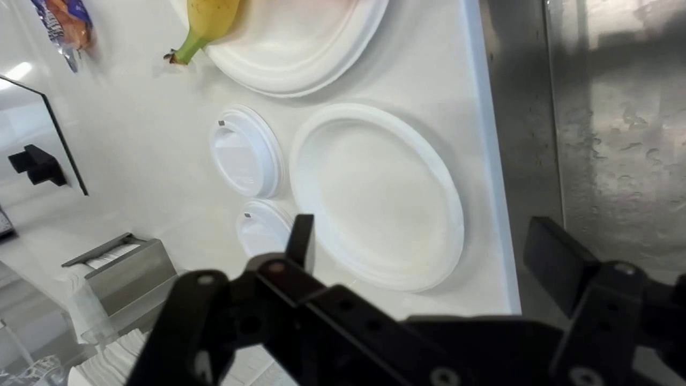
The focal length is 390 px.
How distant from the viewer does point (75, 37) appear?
0.452 meters

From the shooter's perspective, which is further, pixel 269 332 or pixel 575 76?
pixel 575 76

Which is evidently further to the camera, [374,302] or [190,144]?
[190,144]

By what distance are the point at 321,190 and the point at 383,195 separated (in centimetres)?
6.1

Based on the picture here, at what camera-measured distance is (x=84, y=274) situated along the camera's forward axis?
591mm

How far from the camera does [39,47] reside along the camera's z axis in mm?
595

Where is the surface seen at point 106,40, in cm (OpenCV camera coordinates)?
(-27.5, -17.8, 45.3)

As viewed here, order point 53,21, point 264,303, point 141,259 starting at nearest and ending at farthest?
point 264,303 → point 53,21 → point 141,259

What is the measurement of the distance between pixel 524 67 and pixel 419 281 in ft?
0.578

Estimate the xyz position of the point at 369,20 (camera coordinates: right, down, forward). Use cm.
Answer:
(1.3, -9.6, 21.7)

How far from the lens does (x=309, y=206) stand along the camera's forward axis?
1.094ft

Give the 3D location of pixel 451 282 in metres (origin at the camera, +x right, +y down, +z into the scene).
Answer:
(0.079, 0.066, 0.293)

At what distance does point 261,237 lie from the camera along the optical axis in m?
0.392

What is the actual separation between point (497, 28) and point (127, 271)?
602 mm

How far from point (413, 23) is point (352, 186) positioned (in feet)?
0.412

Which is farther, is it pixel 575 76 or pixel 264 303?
pixel 575 76

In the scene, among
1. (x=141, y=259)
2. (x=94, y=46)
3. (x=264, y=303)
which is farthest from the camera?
(x=141, y=259)

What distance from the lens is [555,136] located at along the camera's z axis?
365 mm

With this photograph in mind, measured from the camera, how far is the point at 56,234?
45.45 inches

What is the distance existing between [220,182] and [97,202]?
47.6cm

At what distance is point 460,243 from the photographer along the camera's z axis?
25.9 centimetres

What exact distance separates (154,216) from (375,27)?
20.20 inches

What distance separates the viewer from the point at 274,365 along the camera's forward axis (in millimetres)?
395
